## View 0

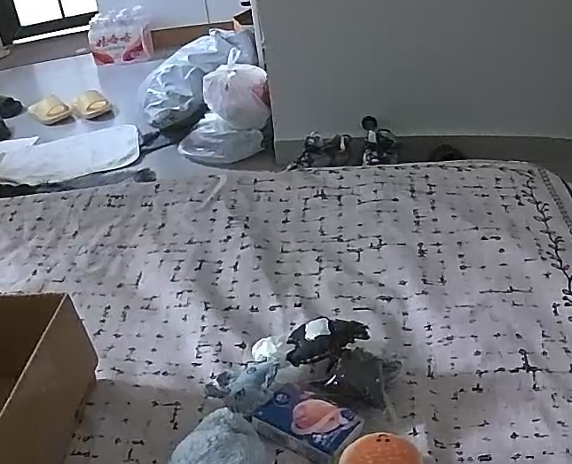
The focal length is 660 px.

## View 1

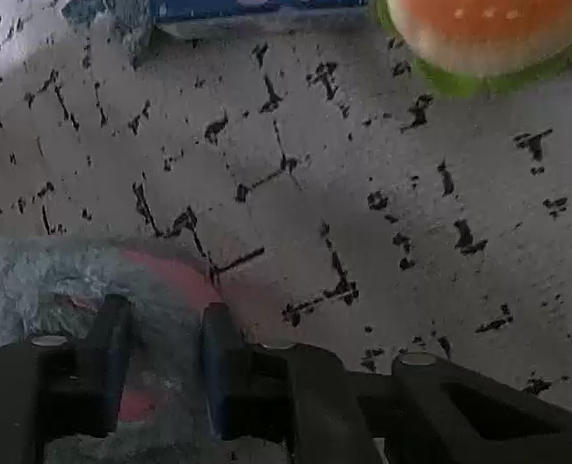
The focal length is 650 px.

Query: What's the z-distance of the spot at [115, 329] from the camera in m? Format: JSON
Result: {"estimate_m": 0.11}
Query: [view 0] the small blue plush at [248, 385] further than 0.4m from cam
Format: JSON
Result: {"estimate": true}
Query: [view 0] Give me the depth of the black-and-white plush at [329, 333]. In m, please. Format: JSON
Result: {"estimate_m": 0.51}
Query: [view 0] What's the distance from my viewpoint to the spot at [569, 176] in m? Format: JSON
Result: {"estimate_m": 1.64}
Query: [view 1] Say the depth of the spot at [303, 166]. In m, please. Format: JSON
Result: {"estimate_m": 0.17}
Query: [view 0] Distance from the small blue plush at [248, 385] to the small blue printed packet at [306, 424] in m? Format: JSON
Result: {"estimate_m": 0.06}
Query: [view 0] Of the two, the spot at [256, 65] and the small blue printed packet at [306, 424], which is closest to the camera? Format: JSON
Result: {"estimate": "small blue printed packet at [306, 424]"}
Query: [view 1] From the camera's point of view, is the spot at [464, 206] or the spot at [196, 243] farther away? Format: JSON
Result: {"estimate": "spot at [196, 243]"}
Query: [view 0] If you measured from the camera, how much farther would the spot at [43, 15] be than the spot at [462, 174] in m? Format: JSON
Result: {"estimate_m": 2.40}
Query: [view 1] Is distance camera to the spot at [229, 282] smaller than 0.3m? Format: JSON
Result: {"estimate": true}
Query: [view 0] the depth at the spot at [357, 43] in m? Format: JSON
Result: {"estimate_m": 1.61}
